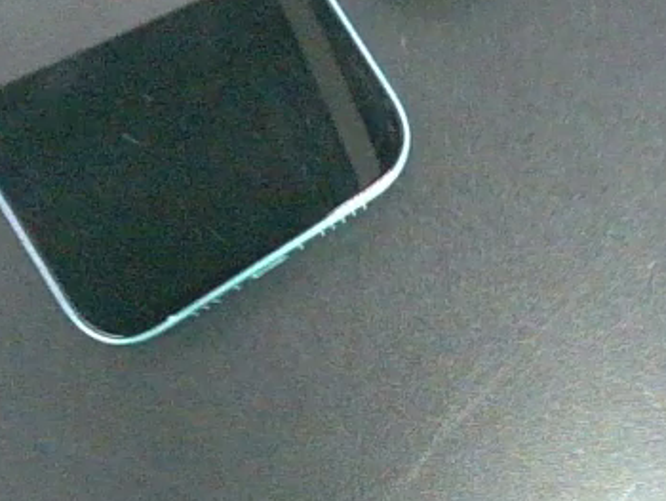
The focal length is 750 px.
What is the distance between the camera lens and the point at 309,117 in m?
0.142

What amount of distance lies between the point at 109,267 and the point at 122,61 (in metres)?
0.038

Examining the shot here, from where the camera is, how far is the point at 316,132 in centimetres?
14.2

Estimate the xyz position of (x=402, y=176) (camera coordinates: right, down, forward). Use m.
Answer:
(0.013, -0.014, 0.142)

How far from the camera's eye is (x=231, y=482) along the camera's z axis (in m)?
0.135

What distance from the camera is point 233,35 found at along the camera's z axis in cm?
14.3

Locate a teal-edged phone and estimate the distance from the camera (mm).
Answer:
[177,120], 141 mm

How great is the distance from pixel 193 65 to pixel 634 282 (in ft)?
0.298

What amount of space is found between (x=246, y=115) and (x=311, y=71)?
0.048 ft

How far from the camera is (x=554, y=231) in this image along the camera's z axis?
0.140 m

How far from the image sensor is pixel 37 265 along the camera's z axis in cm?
13.7

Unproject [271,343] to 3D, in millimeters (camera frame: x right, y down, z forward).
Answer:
(-11, 17, 139)

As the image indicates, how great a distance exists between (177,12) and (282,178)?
1.43 inches

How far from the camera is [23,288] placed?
141 mm

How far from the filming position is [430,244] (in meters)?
0.140
